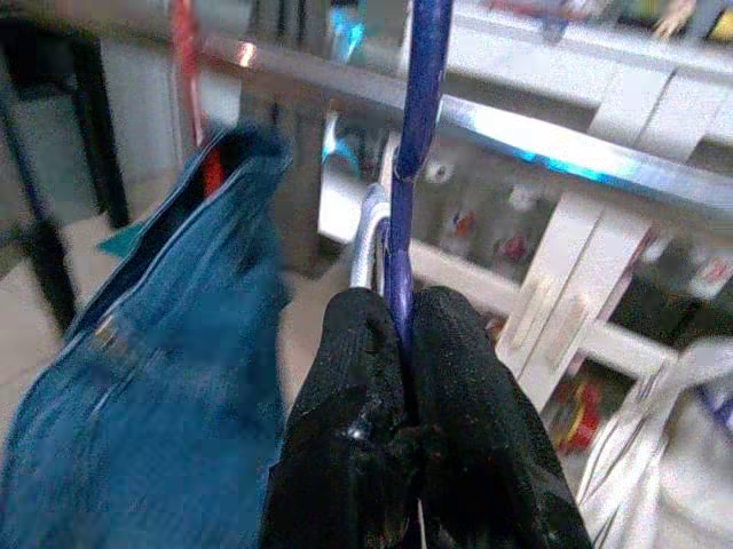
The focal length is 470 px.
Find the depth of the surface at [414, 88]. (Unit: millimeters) 74 millimeters.
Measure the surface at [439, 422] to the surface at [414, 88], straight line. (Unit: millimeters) 51 millimeters.
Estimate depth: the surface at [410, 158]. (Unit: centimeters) 8.1 centimeters.
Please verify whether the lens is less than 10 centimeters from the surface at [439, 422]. Yes.
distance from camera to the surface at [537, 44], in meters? 0.558 meters.
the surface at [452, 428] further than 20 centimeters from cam No.
